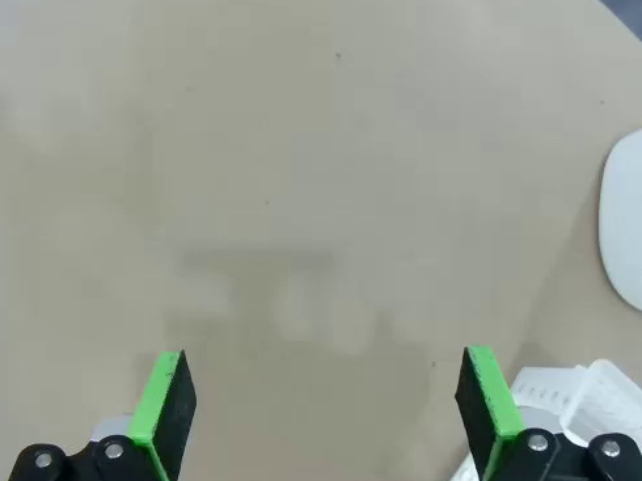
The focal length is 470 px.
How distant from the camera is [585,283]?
279mm

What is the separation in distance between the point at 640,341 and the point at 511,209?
145mm

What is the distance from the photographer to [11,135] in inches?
9.18

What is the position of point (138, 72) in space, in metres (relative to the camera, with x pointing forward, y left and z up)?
(0.249, 0.106, 0.096)

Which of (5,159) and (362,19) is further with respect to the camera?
(362,19)

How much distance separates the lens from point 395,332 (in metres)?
0.256

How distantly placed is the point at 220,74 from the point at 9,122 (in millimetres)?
132

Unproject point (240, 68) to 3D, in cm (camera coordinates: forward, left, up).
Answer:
(25.8, 4.7, 9.8)

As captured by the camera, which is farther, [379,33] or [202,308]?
[379,33]

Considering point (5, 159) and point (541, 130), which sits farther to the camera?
point (541, 130)

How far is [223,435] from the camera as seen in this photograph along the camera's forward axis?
0.236 metres

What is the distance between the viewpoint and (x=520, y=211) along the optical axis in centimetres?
27.6

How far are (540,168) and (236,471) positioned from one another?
0.847ft

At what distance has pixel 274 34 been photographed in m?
0.264

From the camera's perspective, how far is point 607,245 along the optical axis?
27.2 cm

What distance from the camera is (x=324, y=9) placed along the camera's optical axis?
27.0 cm

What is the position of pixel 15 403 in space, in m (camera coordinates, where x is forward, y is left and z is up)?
(0.219, 0.173, -0.093)

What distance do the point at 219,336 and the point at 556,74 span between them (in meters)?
0.280

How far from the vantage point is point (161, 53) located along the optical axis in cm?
25.2

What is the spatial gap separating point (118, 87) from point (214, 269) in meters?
0.119

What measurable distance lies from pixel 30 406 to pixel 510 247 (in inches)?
11.63
